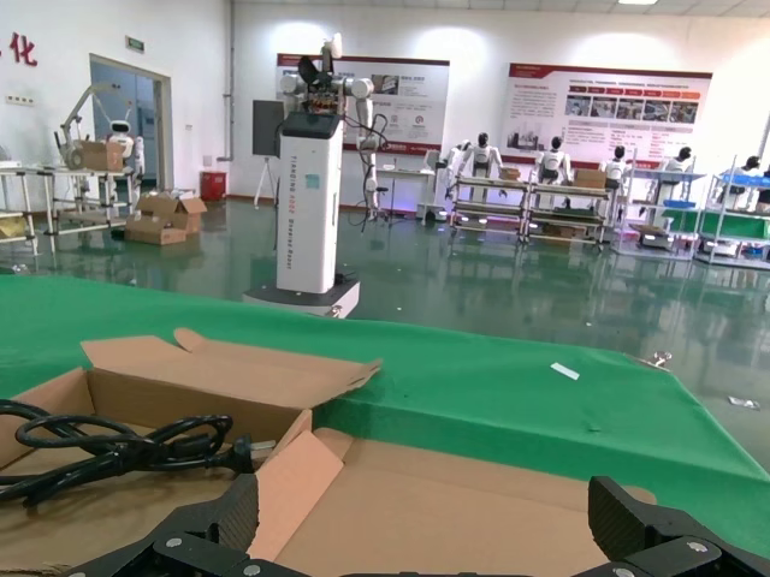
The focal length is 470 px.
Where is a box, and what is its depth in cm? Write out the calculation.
Pixel: (586, 179)
Endpoints: (576, 177), (606, 180)
Apparent size = √((606 − 576)² + (180 − 177)²) = 30 px
True size ≈ 33.9 cm
Depth = focal length × true size ÷ apparent size = 470 × 33.9 ÷ 30 = 531.1 cm
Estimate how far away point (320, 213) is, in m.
2.522
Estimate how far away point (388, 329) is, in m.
0.778
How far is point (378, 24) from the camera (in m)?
6.222
